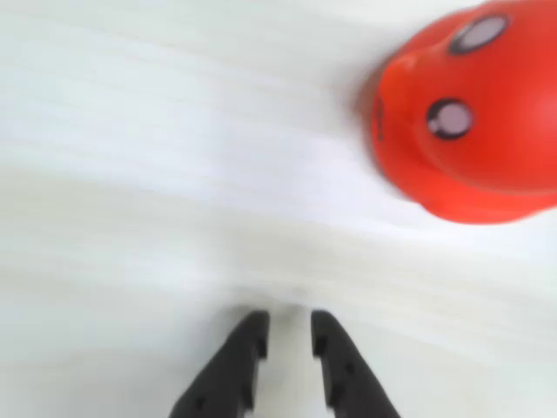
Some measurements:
**If you measured straight from the point at (395, 269) to the point at (460, 395) with a ruler, what would you get?**
Around 5.4 centimetres

**If you measured straight from the point at (57, 50) to the point at (332, 211) with a ruler, what would you get?**
Around 10.1 centimetres

**If you measured straight from the point at (167, 89) to the point at (130, 219) with a ruler, what would you get?**
Around 4.4 centimetres

